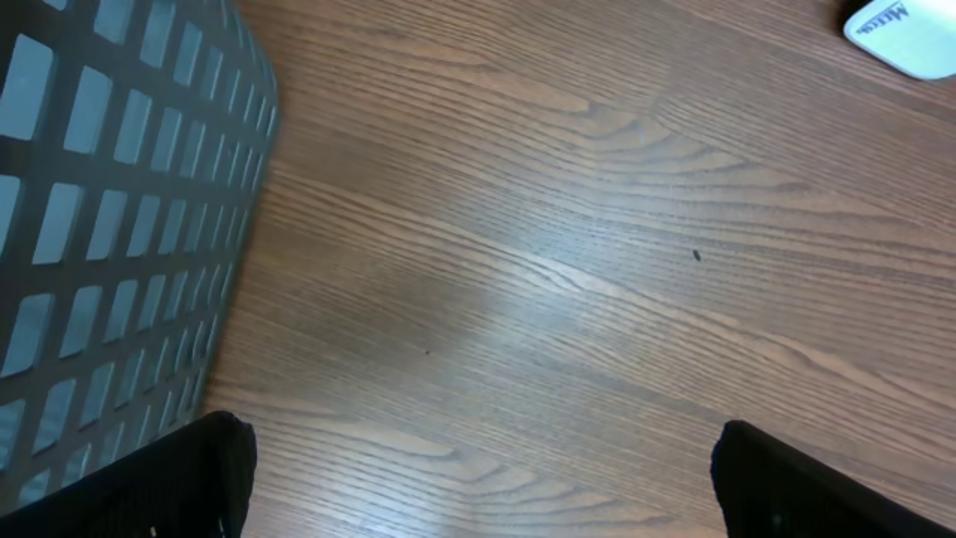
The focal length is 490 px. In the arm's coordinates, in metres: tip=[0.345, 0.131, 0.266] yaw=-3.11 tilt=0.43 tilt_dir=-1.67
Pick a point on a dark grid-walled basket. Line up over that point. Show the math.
Dark grid-walled basket: at (141, 112)
Spot straight below the gripper: (457, 303)
Gap right in the image ≈ -0.123 m
Gap up in the image ≈ 0.090 m
Image right, in the arm's axes = (cos(yaw), sin(yaw)) = (cos(-3.11), sin(-3.11)) = (-1.000, -0.032)
Image up, in the arm's axes = (-sin(yaw), cos(yaw)) = (0.032, -1.000)
Move = gap right · image right + gap up · image up = -0.123 · (-1.000, -0.032) + 0.090 · (0.032, -1.000) = (0.126, -0.086) m
New position = tip + move = (0.345, 0.131) + (0.126, -0.086) = (0.471, 0.045) m
Length of the move = √(0.126² + (-0.086)²) = 0.153 m
Already lined up (within 0.02 m)? 0.153 ≥ 0.02, so no
